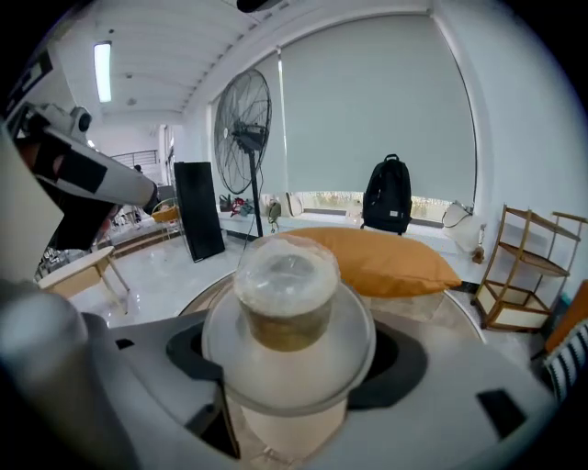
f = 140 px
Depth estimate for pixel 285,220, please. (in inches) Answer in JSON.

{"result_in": 51.3}

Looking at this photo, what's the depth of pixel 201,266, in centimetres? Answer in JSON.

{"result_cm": 121.1}

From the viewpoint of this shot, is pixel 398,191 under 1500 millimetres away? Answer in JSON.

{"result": true}

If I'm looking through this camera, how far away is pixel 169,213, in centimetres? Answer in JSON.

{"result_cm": 148.4}

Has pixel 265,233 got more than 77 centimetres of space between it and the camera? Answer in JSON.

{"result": true}

